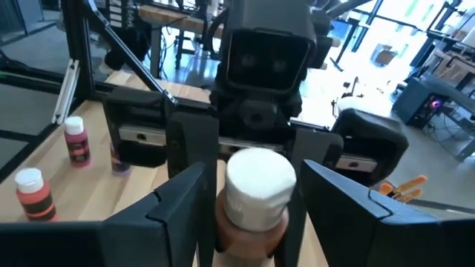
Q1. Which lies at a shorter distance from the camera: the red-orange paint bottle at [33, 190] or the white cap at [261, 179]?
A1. The white cap.

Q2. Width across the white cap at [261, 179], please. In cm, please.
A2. Approx. 2.5 cm.

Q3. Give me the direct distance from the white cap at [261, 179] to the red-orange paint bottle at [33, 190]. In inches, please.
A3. Approx. 14.2 in.

